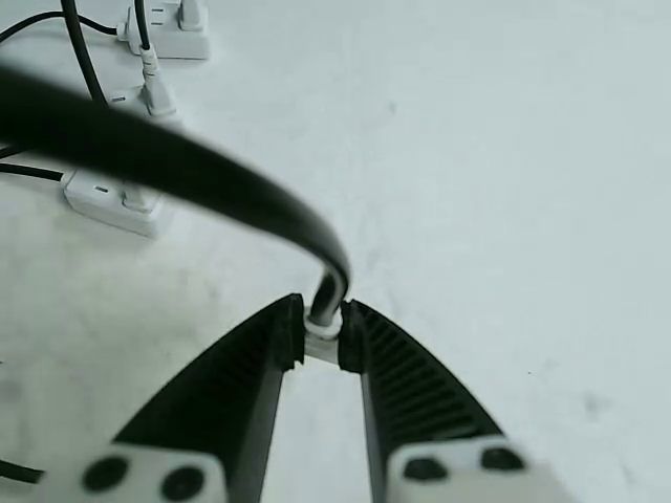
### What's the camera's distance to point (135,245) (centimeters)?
24.2 centimeters

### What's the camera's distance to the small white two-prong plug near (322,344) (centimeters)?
13.5 centimeters

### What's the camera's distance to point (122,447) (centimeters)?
7.8 centimeters

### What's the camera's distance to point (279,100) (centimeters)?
29.9 centimeters

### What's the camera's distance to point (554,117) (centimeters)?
33.0 centimeters

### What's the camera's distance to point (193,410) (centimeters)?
9.0 centimeters

